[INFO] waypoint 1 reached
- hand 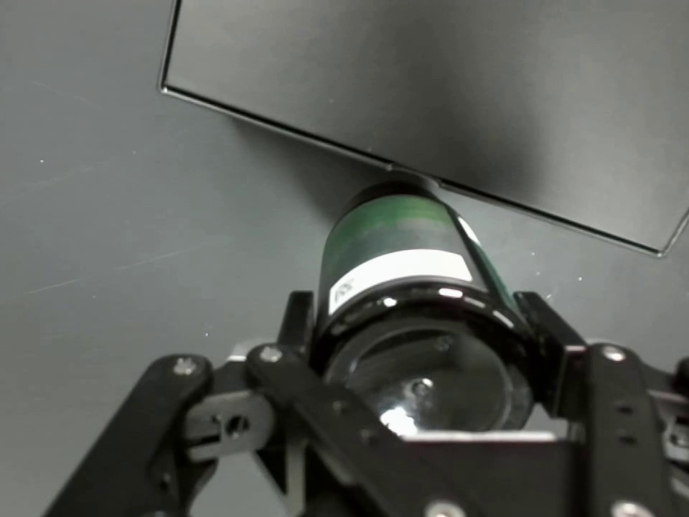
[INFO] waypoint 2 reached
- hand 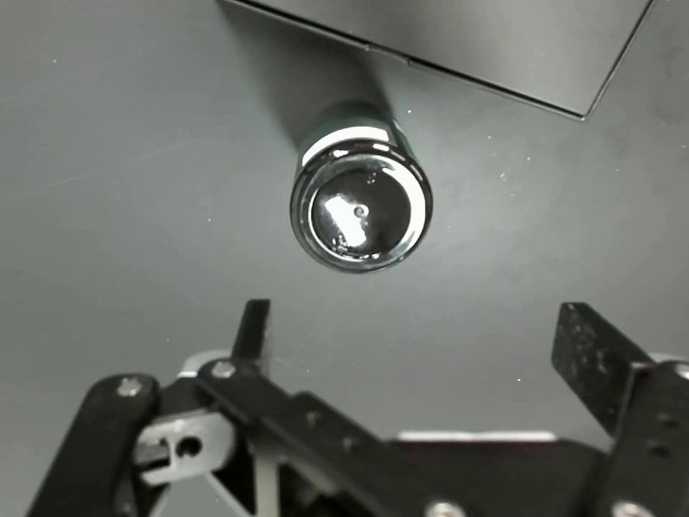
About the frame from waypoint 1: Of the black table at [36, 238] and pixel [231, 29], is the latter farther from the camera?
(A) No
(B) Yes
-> (A) No
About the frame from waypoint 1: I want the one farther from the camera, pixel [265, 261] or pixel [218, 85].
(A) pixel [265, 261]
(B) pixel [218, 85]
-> (A) pixel [265, 261]
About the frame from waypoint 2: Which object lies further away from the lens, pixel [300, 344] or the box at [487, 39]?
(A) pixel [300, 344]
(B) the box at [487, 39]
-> (A) pixel [300, 344]
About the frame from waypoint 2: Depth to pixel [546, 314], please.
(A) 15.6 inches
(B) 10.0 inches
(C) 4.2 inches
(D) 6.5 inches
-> (A) 15.6 inches
